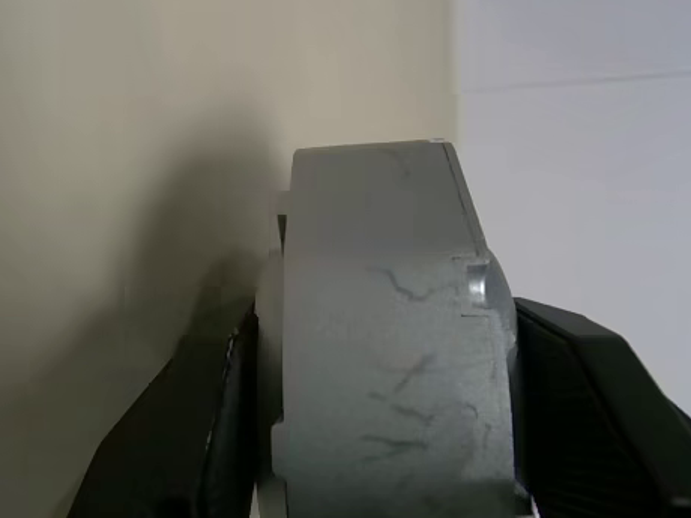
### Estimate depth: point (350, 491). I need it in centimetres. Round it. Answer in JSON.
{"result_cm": 7}

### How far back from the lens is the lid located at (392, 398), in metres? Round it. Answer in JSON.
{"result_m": 0.07}

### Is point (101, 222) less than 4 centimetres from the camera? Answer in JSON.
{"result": false}

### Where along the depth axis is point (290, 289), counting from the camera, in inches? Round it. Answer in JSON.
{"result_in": 3}

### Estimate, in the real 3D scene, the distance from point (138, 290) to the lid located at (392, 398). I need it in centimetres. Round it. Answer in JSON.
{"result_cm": 5}

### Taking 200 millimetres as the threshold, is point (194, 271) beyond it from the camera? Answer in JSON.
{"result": false}

